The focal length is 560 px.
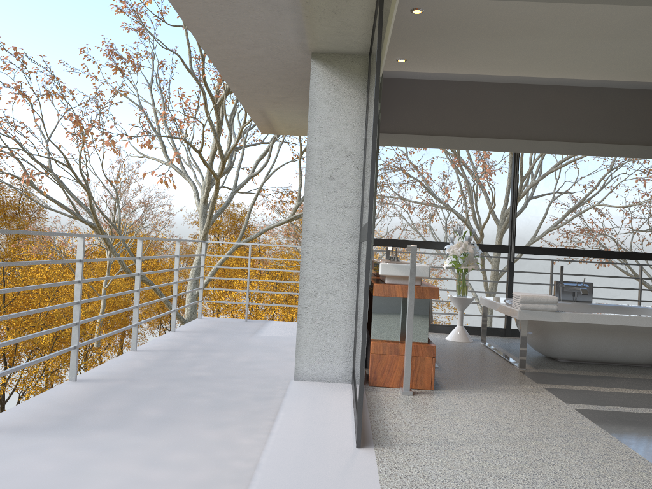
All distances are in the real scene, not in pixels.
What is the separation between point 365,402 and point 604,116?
501cm

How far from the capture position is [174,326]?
5749 mm

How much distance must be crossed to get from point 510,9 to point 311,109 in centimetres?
169

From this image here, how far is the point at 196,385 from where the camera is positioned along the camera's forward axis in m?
3.68

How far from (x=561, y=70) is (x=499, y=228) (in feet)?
45.8

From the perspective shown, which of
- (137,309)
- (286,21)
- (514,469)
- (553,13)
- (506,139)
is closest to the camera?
(514,469)

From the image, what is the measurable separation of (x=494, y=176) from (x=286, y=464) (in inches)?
266

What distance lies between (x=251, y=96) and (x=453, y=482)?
12.9 feet

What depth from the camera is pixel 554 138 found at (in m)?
6.65

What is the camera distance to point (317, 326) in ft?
13.0

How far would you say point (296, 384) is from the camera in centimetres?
383

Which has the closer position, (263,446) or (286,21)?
(263,446)

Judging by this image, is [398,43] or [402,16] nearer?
[402,16]

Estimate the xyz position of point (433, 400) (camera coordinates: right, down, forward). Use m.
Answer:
(0.69, 1.04, 3.62)

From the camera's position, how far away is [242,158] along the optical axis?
19222mm

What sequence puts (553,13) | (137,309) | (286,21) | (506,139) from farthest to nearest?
(506,139) → (137,309) → (553,13) → (286,21)

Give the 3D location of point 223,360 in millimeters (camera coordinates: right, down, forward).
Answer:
(-817, 969, 4488)

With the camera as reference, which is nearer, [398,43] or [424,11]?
[424,11]

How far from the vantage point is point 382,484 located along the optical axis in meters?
2.28

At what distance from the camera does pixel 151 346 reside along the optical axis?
4940mm

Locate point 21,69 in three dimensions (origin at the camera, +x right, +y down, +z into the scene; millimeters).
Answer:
(-6046, -3363, 11228)

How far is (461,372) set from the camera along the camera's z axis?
14.9 ft

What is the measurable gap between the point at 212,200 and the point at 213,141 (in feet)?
8.37
